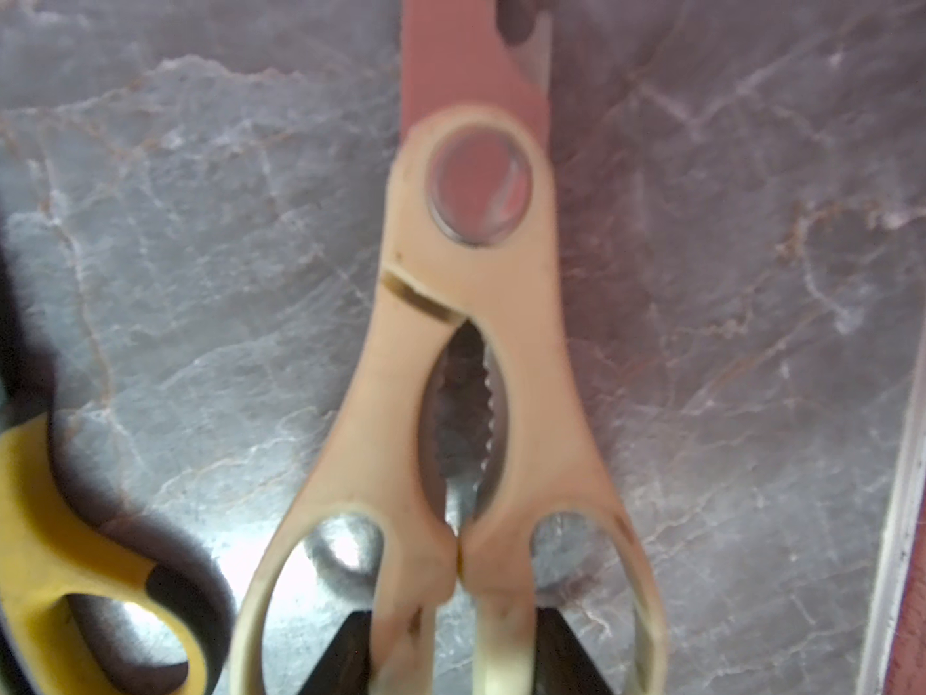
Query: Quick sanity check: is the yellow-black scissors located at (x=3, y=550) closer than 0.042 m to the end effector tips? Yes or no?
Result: no
